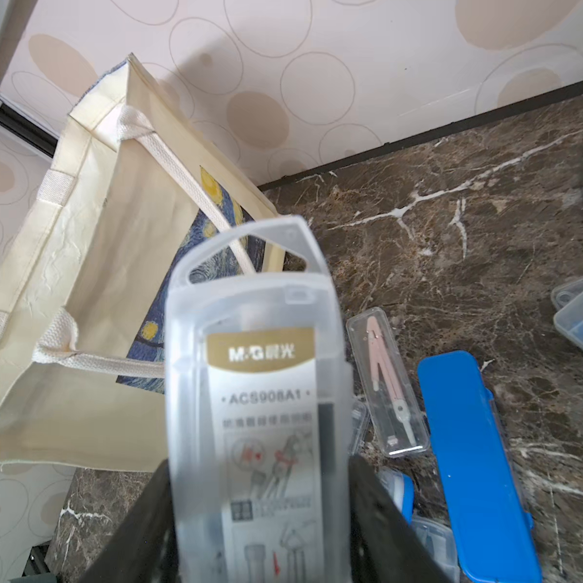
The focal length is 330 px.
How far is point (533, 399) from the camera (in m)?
0.26
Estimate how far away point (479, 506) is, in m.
0.25
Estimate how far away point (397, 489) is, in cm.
26.1
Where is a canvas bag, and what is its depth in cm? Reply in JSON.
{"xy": [49, 391], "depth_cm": 24.2}
